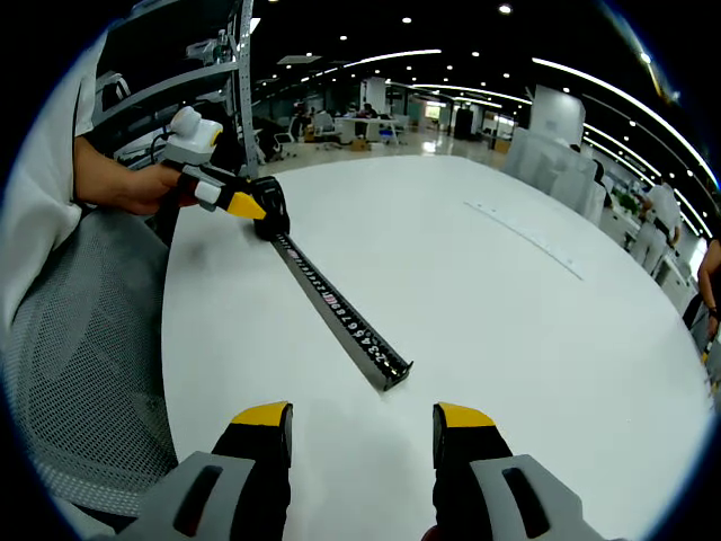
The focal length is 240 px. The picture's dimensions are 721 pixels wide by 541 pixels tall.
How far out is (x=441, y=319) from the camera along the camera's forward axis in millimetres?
222

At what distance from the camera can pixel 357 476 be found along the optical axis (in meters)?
0.121

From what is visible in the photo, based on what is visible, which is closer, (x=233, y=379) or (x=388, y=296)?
(x=233, y=379)

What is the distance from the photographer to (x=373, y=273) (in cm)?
26.9

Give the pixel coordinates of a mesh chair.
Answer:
(91,373)

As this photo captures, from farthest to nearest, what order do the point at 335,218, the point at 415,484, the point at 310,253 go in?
the point at 335,218 → the point at 310,253 → the point at 415,484

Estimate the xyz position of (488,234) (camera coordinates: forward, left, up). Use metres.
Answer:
(0.345, -0.202, 0.082)

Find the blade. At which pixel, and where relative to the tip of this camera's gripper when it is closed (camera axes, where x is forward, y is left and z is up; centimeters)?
(339, 310), offset (9.3, 2.6, 3.9)

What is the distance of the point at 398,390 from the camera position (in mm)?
170

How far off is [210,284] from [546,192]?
1175 millimetres

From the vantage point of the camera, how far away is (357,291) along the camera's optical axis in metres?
0.247

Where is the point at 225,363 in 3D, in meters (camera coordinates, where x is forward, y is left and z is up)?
(0.178, 0.122, -0.069)

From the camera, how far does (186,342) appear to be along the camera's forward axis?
18.8 centimetres

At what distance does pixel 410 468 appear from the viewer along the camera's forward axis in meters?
0.125

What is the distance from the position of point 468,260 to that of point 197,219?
0.519 metres

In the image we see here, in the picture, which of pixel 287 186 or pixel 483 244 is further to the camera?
pixel 287 186

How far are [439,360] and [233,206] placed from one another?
0.287 meters

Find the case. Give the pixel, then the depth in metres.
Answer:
(268,215), 0.312 metres

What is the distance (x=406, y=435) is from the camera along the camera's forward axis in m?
0.143

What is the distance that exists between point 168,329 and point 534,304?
42.6 cm
